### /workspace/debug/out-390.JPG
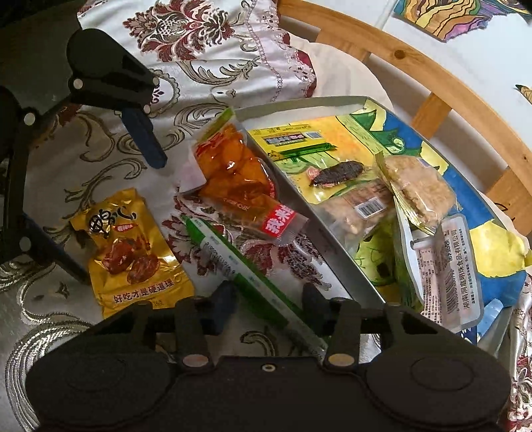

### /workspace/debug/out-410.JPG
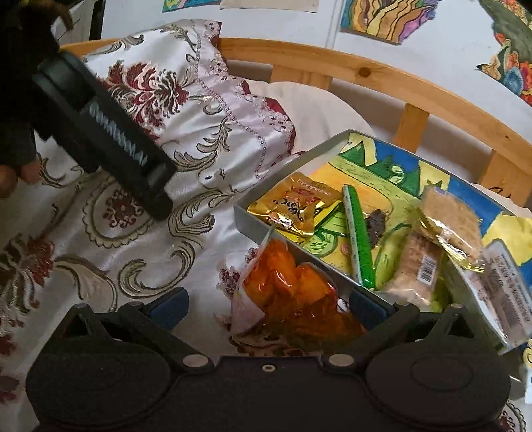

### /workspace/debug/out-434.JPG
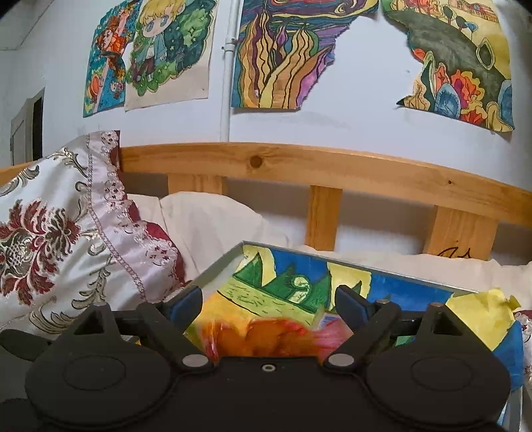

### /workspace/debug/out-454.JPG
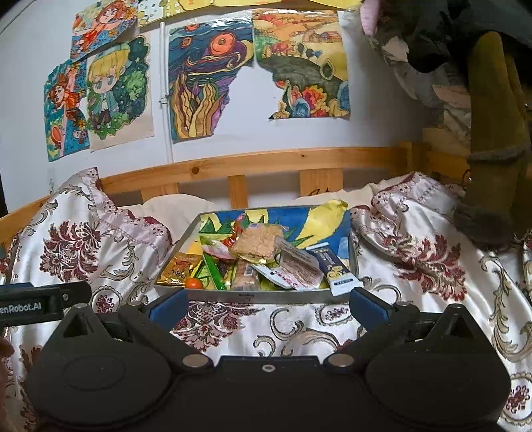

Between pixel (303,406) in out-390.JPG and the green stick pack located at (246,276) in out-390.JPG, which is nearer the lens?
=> pixel (303,406) in out-390.JPG
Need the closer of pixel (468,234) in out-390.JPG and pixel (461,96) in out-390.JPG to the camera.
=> pixel (468,234) in out-390.JPG
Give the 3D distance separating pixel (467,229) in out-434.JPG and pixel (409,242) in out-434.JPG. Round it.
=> 10 cm
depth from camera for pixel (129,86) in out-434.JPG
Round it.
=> 46 cm
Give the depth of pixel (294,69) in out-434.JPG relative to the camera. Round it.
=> 35 cm
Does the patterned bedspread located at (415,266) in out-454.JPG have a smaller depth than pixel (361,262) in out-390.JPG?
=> nope
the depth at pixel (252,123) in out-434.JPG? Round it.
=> 41 cm
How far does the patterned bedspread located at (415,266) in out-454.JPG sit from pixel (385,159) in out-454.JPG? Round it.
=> 38 cm
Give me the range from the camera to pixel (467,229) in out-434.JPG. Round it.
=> 28 cm
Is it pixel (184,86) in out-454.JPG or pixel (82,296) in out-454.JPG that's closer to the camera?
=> pixel (82,296) in out-454.JPG
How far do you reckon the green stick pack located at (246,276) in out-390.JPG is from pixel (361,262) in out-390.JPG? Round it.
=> 10 cm
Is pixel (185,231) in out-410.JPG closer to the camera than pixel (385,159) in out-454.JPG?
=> yep
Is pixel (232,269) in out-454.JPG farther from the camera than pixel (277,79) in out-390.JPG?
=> yep
